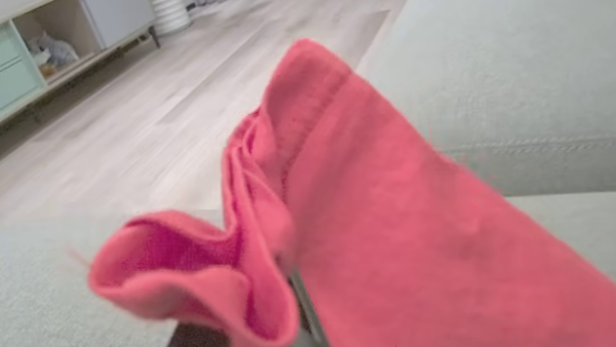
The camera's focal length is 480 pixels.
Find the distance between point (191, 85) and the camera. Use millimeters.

About 2086mm.

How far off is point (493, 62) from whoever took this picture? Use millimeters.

It's roughly 534mm from the lens.

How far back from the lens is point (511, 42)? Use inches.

That's 22.0in.

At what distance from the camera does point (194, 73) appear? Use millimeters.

Depth: 2246mm.

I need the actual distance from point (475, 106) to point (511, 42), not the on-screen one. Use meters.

Approximately 0.117m.

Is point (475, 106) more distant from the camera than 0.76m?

No.

